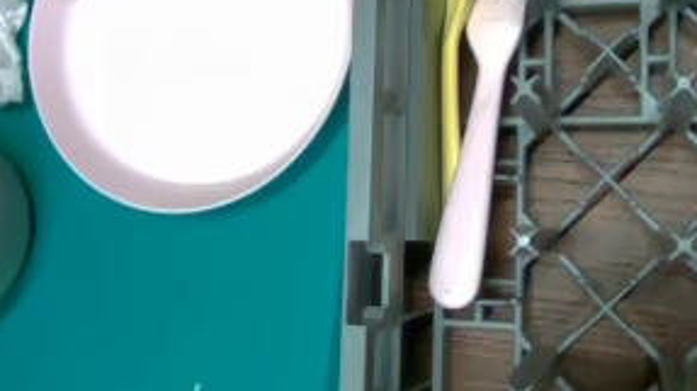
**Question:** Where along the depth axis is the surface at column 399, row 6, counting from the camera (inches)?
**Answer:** 12.0

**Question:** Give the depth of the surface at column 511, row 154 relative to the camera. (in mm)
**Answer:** 349

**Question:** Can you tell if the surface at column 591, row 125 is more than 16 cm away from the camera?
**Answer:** Yep

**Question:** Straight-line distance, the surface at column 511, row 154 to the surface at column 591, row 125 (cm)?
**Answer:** 3.7

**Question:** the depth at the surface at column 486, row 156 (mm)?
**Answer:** 324

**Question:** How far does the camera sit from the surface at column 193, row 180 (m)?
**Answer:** 0.412

